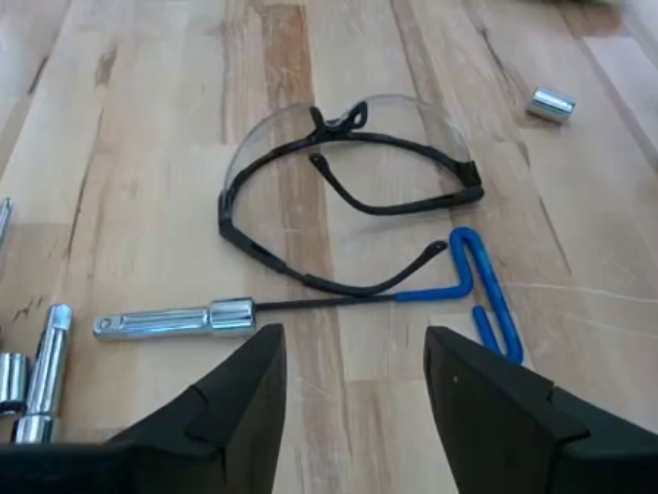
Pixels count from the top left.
the blue-handled hex key at (494, 293) sideways distance from gripper ... right: 7.8 centimeters
the blue-handled hex key at (494, 293) depth along approach from the jaw tips ... 11.8 centimeters
